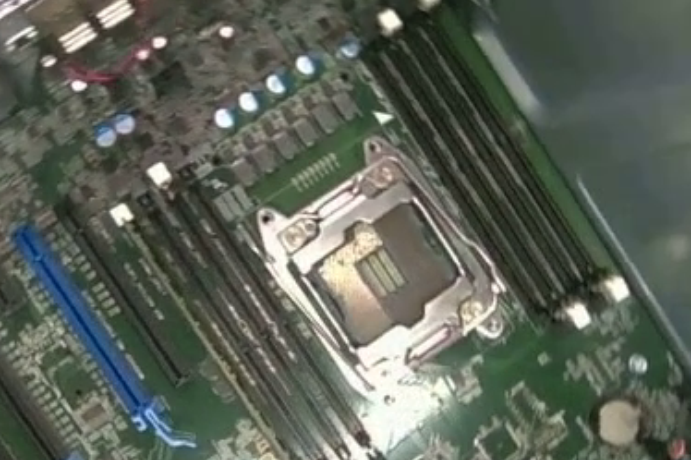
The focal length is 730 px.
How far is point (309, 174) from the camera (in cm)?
31.6
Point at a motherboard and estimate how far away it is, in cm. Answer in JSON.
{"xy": [278, 250], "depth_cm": 31.3}
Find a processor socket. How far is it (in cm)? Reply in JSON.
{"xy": [381, 268], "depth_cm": 31.8}
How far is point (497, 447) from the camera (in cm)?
32.2
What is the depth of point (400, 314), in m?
0.315
